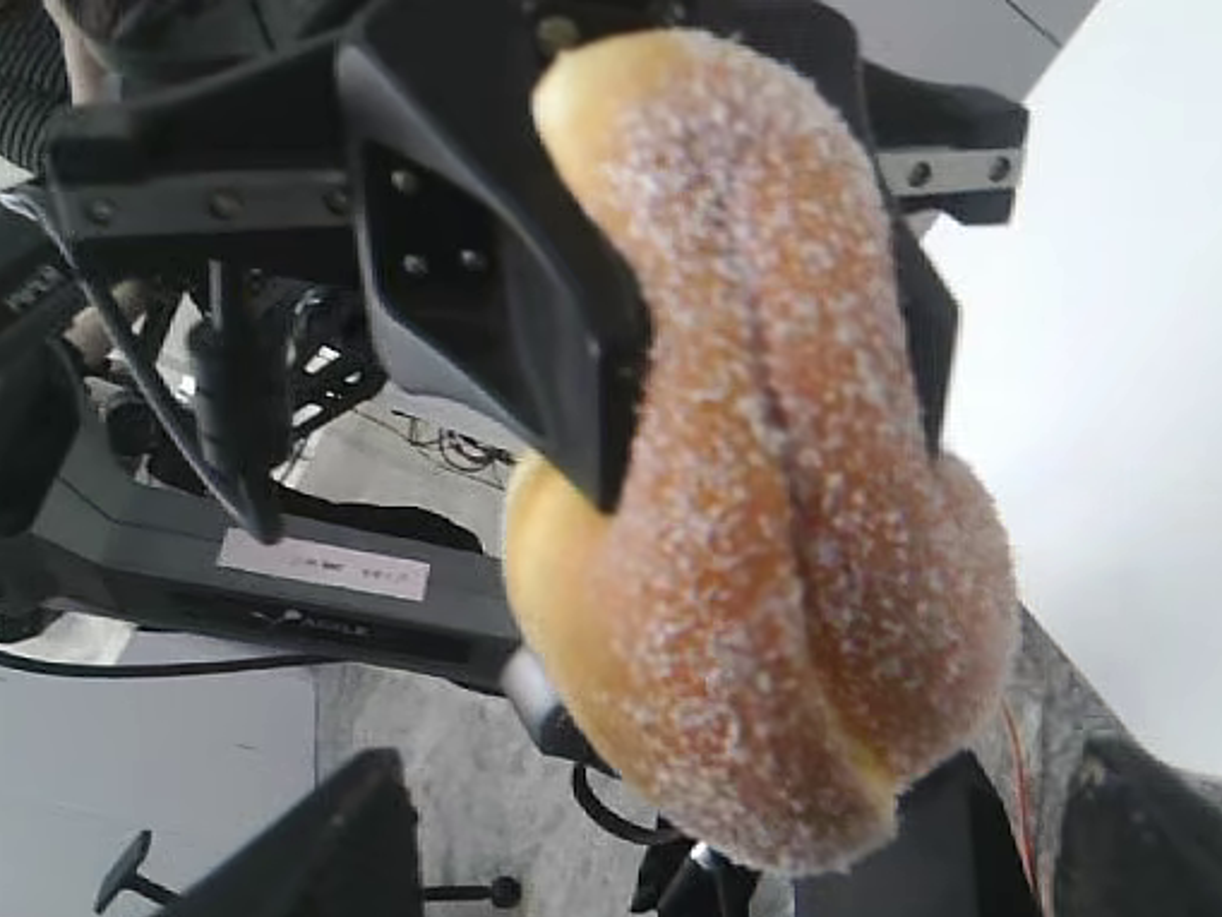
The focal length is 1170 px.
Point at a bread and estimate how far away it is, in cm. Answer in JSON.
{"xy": [776, 637], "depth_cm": 10.1}
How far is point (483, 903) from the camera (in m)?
2.219
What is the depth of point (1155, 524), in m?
0.552
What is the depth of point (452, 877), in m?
2.373
